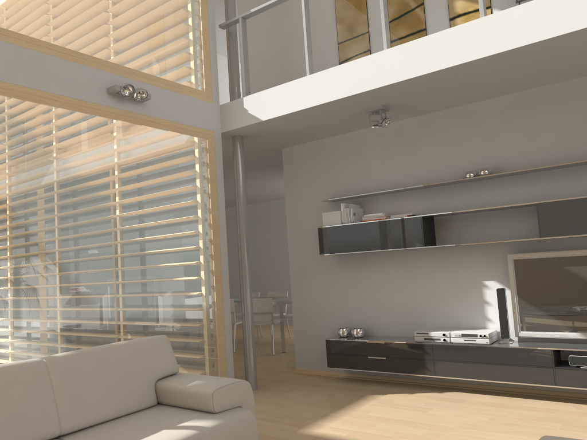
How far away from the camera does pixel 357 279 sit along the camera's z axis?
557cm

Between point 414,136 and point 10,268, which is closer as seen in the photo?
point 10,268

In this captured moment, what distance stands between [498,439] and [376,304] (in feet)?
6.90

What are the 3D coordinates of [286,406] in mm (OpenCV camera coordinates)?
(-60, 1688, 4598)

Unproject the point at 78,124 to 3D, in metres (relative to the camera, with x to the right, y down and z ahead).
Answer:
(-1.71, -0.77, 4.05)

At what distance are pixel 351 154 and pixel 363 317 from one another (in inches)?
70.6

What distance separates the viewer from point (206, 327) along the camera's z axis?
4907 mm

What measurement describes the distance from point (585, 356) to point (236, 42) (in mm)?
4512

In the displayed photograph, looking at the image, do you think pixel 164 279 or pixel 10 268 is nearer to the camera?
pixel 10 268

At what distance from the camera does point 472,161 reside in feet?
15.9

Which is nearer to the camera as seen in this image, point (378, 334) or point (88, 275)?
point (88, 275)

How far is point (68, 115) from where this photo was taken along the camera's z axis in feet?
13.1

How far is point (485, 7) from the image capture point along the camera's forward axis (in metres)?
3.84

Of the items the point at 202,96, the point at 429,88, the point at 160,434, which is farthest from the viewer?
the point at 202,96

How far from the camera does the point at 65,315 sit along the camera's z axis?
3.80 m

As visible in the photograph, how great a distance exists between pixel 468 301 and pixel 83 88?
12.8 ft

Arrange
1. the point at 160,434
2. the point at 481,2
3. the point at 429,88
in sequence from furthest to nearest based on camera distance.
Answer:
1. the point at 429,88
2. the point at 481,2
3. the point at 160,434

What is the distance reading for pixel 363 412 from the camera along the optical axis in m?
4.26

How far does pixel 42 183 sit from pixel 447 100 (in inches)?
139

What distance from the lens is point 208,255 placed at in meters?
5.03

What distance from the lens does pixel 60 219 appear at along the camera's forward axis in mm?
3849

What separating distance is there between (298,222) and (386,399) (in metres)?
2.31

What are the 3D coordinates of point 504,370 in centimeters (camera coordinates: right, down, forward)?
(180, 129, 434)
